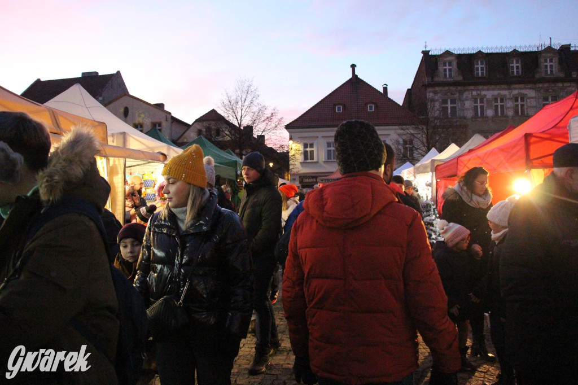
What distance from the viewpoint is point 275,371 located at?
374 cm

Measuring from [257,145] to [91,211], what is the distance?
1157 inches

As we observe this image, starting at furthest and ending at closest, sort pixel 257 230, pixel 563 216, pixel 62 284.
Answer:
pixel 257 230, pixel 563 216, pixel 62 284

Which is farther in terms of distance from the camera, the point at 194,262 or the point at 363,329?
the point at 194,262

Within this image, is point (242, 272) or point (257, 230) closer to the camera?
point (242, 272)

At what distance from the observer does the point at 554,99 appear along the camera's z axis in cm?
3666

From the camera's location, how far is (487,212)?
4066 mm

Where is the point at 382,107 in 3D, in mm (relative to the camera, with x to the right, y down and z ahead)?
(9272, -8381, 37281)

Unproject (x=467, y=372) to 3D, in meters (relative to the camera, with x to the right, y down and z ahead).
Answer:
(1.75, 1.76, 3.69)

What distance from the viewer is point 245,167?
3.94 m

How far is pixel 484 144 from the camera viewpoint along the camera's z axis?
7.66m

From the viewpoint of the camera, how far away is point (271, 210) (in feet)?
12.8

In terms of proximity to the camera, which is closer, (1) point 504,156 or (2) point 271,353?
(2) point 271,353

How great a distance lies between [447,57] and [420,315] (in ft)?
137

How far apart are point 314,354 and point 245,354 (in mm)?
2794

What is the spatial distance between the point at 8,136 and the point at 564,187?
2.64 metres

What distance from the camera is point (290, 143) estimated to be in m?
33.8

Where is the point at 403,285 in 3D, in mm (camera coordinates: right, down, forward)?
(487, 393, 1601)

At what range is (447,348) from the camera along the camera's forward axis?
5.05 ft

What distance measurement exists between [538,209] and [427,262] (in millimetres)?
983

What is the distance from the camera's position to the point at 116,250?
2379 mm

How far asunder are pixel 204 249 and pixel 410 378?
128cm

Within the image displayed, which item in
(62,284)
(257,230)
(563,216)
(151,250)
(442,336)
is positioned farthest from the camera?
(257,230)
